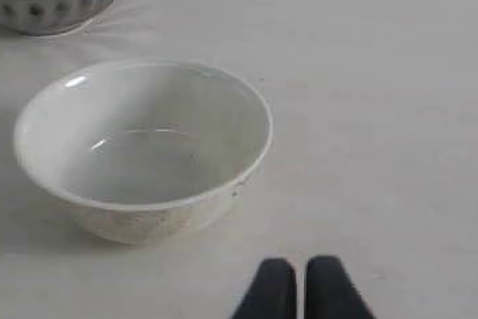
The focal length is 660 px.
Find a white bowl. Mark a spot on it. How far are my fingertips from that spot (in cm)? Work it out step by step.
Where the fingertips would meet: at (303, 303), depth: about 12.0 cm
White bowl: at (143, 148), depth: about 40.0 cm
Forward = object depth - fingertip depth = 40.0 - 12.0 = 28.0 cm
Right of the fingertips: about -9.7 cm
Down from the fingertips: about -1.9 cm
Total distance = sqrt(forward^2 + right^2 + down^2) = sqrt(28.0^2 + (-9.7)^2 + (-1.9)^2) = 29.7 cm
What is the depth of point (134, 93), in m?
0.394
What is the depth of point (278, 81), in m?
0.489
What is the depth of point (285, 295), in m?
0.100
